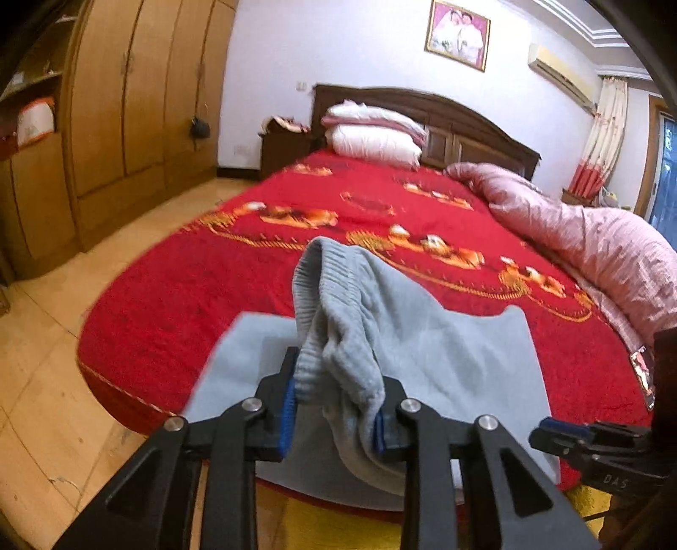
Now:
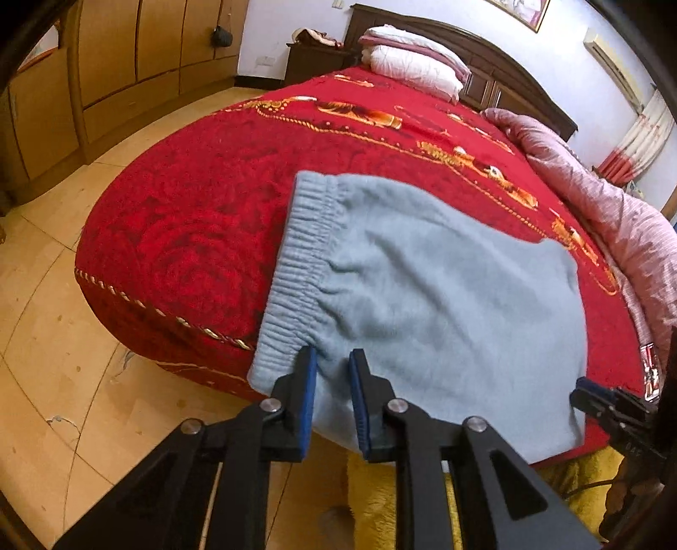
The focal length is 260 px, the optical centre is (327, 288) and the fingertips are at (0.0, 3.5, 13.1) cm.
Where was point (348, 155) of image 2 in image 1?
[271, 268]
